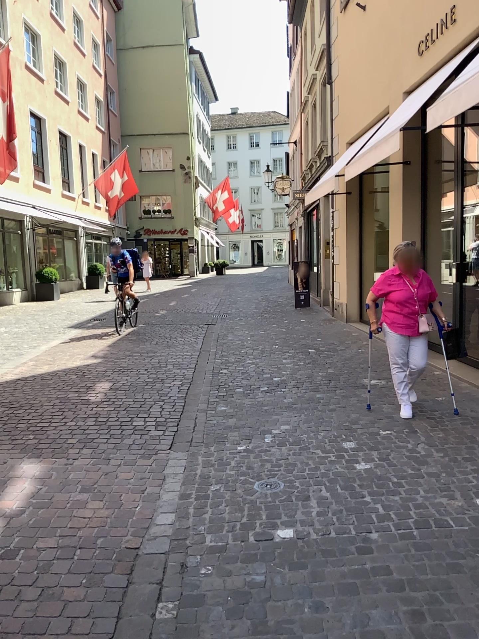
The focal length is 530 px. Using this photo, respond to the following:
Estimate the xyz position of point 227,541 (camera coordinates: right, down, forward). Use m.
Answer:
(-0.07, 1.18, 2.81)

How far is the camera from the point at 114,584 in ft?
8.12

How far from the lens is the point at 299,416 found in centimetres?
475

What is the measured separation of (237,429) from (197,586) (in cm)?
209

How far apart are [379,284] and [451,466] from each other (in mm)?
1724

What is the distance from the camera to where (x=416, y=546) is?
8.69 ft

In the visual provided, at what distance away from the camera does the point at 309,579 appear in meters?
2.46

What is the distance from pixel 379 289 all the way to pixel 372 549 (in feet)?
8.19

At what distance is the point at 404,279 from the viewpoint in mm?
4598

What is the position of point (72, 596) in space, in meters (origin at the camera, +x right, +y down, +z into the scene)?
(-0.75, 1.25, 2.38)

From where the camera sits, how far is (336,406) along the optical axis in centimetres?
496

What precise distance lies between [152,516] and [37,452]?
1.37m

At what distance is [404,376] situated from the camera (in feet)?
15.3

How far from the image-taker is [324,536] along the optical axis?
2799 millimetres

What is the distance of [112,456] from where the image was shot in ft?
13.0

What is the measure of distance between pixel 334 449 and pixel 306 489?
0.68 metres

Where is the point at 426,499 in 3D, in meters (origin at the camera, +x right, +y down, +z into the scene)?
(1.09, 1.06, 3.11)

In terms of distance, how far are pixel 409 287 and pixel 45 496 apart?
327 cm
